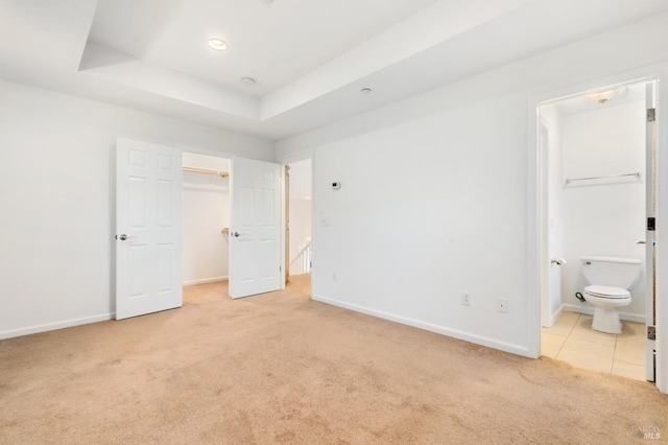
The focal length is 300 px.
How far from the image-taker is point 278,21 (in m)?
2.44

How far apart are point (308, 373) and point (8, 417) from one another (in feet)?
5.58

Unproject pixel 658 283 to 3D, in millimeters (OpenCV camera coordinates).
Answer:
(2108, 397, 1964)

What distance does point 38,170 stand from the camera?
119 inches

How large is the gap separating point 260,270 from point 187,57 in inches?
113

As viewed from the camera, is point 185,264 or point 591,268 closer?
point 591,268

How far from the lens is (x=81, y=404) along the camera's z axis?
179cm

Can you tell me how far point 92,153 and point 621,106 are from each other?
6032mm

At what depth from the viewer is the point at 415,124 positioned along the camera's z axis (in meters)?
3.18

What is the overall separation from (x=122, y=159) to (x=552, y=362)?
4586 millimetres

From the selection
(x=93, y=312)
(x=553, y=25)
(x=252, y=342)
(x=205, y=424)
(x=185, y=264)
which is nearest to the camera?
(x=205, y=424)

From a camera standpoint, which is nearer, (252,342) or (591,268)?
(252,342)

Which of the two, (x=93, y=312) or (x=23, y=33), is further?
(x=93, y=312)

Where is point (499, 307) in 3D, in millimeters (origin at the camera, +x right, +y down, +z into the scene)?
(1425, 733, 2602)

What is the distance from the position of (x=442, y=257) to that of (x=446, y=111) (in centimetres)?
143

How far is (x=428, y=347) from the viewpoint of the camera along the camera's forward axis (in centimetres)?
264

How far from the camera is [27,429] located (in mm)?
1579

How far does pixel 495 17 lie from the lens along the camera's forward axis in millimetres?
1963

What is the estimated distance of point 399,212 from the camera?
10.9 ft

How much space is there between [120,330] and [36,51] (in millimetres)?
2545

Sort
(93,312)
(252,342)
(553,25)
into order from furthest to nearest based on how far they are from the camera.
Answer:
(93,312)
(252,342)
(553,25)

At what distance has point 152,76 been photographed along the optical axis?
3.10 m

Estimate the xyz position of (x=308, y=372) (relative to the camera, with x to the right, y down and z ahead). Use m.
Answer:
(-0.19, 1.09, 2.20)
